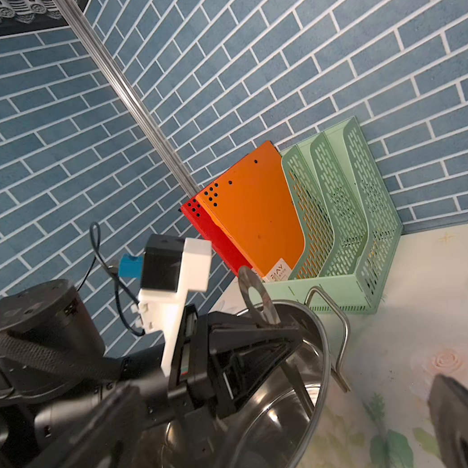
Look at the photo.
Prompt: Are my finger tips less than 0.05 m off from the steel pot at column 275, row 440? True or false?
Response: true

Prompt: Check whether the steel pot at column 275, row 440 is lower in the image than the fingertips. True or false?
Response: true

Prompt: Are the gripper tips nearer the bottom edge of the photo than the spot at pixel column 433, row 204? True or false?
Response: true

